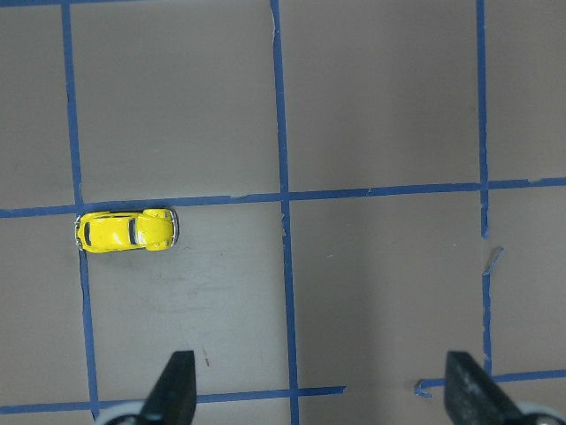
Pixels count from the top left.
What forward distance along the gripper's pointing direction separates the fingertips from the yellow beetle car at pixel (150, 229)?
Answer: Estimated 30.0 cm.
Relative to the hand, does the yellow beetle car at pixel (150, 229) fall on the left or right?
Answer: That's left.
